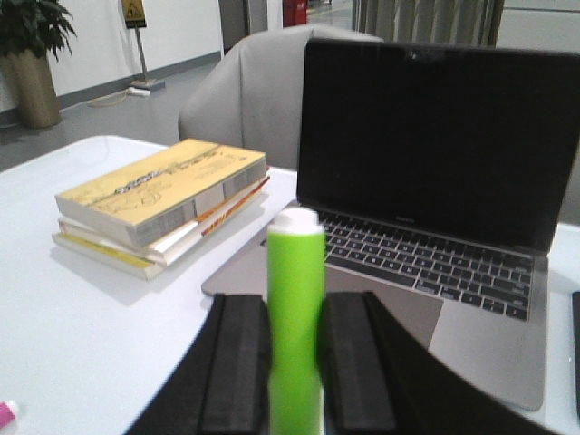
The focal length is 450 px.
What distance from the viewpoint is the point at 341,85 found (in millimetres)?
525

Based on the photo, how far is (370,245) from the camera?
0.503 metres

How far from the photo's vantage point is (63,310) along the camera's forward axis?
437 mm

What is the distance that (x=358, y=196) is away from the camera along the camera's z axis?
560 mm

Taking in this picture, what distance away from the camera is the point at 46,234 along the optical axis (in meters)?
0.559

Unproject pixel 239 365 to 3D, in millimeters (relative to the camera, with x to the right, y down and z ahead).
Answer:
(-9, 30, 86)

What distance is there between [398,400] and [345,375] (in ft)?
0.038

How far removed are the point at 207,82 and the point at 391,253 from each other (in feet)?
2.127

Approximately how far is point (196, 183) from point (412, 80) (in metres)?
0.267

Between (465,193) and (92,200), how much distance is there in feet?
1.352

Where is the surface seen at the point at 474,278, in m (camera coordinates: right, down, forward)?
(0.187, 0.072, 0.449)

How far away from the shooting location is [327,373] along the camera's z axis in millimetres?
93

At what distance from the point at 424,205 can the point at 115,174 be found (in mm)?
378

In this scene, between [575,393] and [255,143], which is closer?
[575,393]

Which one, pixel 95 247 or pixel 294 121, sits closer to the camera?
pixel 95 247

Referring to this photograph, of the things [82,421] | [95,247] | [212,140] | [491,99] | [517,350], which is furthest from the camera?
[212,140]

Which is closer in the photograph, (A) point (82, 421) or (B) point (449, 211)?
(A) point (82, 421)

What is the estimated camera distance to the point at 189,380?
8.1 cm

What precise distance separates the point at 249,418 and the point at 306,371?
3.6 cm

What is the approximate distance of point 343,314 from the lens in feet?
0.341

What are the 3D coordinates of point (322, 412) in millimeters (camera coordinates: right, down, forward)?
(9, 51, 112)

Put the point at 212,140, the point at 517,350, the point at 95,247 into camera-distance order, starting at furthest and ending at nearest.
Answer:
the point at 212,140 > the point at 95,247 > the point at 517,350

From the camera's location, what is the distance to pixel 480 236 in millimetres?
506
